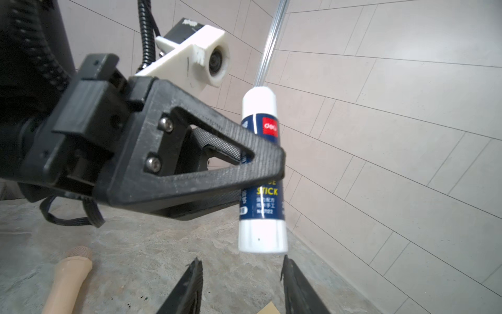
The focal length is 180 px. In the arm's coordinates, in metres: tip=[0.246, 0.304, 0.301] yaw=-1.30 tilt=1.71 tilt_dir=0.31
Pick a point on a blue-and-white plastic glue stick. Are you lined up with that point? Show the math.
Blue-and-white plastic glue stick: at (262, 224)
Going straight down, the gripper lands at: (239, 270)
Offset right in the picture ≈ 0.002 m
Offset up in the picture ≈ -0.001 m
Picture right, in the arm's axes = (cos(yaw), sin(yaw)) = (cos(-1.30), sin(-1.30)) = (0.267, -0.964)
Picture up, in the arm's axes = (-sin(yaw), cos(yaw)) = (0.964, 0.267)
Move = offset right * picture right + offset up * picture up = 0.002 * (0.267, -0.964) + (-0.001) * (0.964, 0.267) = (0.000, -0.002) m
New position = tip + move = (0.246, 0.304) + (0.000, -0.002) = (0.246, 0.302) m
Length of the move = sqrt(0.000^2 + (-0.002)^2) = 0.002 m
Lined up (within 0.02 m)? 0.002 < 0.02, so yes
